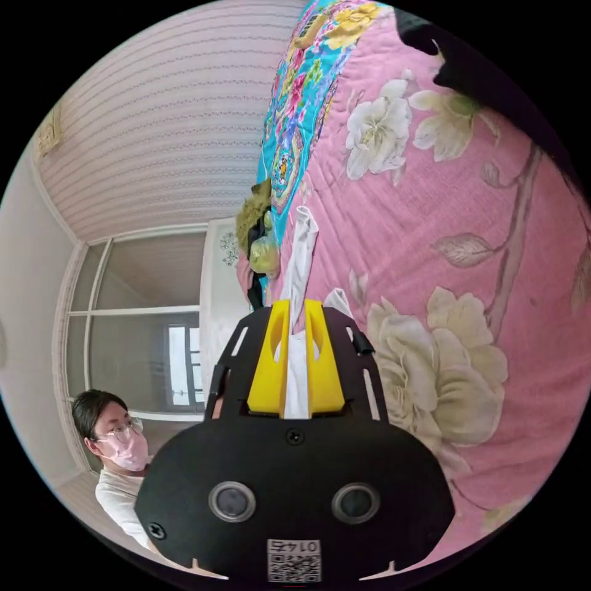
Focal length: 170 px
Please give distance of pixel <190, 300> from pixel <166, 174>.
A. 1.14 m
B. 0.57 m
A
Need depth of pixel <369, 356> from the camera.
A. 0.05 m
B. 0.08 m
C. 0.18 m
D. 0.12 m
B
What's the range from the camera to pixel <394, 302>?
A. 0.02 m
B. 0.03 m
C. 0.07 m
D. 0.14 m
D
camera to pixel <166, 174> longer than camera to pixel <428, 351>?
A. Yes
B. No
A
How far does pixel <394, 302> sit from pixel <428, 351>?
A. 0.05 m
B. 0.03 m
A
Depth of pixel <190, 351> from the viewer?
A. 1.27 m
B. 2.23 m
C. 3.90 m
A
